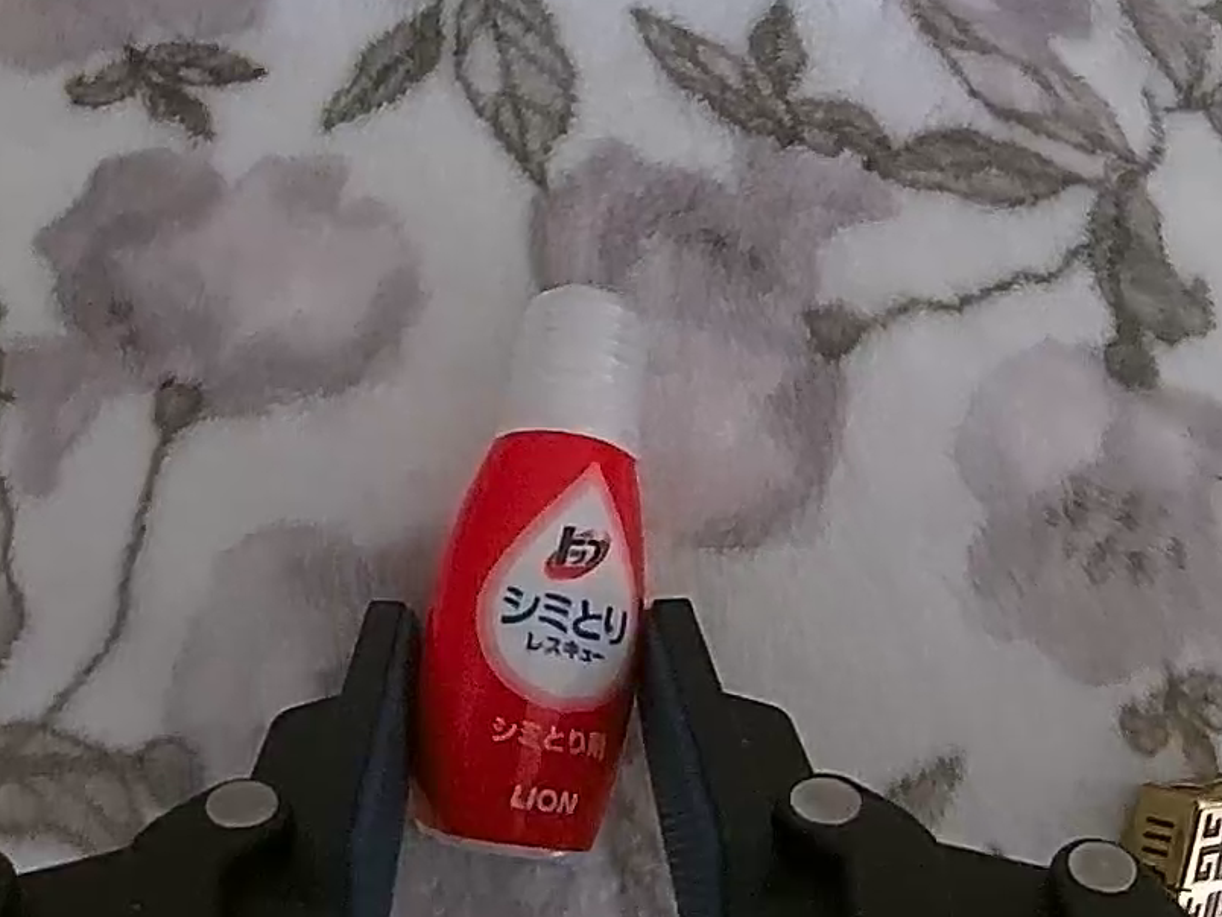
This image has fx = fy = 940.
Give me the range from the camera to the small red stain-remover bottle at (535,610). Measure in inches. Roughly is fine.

The camera is 4 in from the small red stain-remover bottle at (535,610).

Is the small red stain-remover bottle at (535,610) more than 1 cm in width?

Yep.

